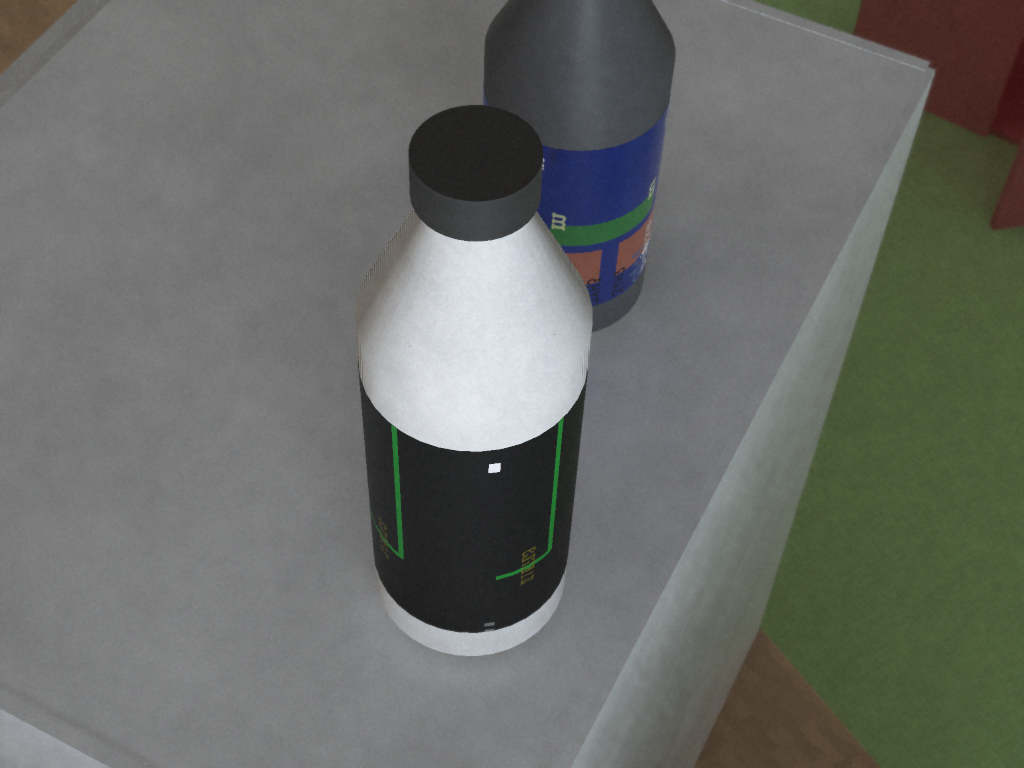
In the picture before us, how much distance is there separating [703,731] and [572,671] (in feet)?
1.542

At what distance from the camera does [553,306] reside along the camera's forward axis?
38.2 centimetres

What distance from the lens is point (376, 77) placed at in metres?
0.638

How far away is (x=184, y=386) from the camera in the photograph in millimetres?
544

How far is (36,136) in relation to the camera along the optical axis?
2.011 ft

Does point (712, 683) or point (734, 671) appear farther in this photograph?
point (734, 671)

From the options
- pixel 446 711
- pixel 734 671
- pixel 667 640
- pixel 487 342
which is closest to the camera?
pixel 487 342

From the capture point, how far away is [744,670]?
1017 mm

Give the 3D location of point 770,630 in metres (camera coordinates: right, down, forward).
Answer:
(0.329, 0.314, 2.044)

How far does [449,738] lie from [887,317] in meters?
1.982

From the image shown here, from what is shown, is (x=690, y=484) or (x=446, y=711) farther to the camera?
(x=690, y=484)

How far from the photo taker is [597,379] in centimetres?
55.1

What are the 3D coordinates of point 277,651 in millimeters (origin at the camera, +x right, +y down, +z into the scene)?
(-71, 81, 486)

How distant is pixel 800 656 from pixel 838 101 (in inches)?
58.21

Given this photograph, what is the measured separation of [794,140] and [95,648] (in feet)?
1.062

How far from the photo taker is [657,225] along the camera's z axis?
0.594 meters

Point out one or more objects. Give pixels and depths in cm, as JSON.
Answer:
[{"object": "bottle", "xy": [472, 390], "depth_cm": 38.1}]

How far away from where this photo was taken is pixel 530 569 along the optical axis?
455 mm
